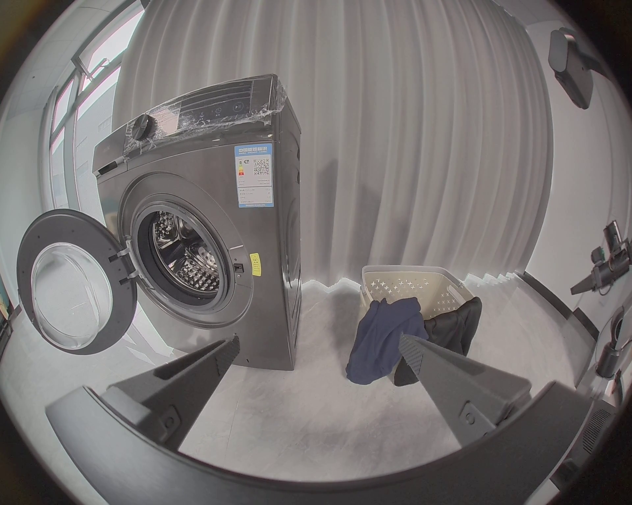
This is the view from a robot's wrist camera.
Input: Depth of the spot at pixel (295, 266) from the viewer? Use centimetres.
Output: 54.9 cm
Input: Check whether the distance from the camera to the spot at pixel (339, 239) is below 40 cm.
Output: No
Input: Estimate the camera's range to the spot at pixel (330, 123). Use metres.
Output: 0.658 m
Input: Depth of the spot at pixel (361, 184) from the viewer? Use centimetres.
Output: 83.5 cm
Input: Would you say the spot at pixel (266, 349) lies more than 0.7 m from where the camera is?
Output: No
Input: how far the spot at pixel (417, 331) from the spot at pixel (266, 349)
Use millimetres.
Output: 442 mm
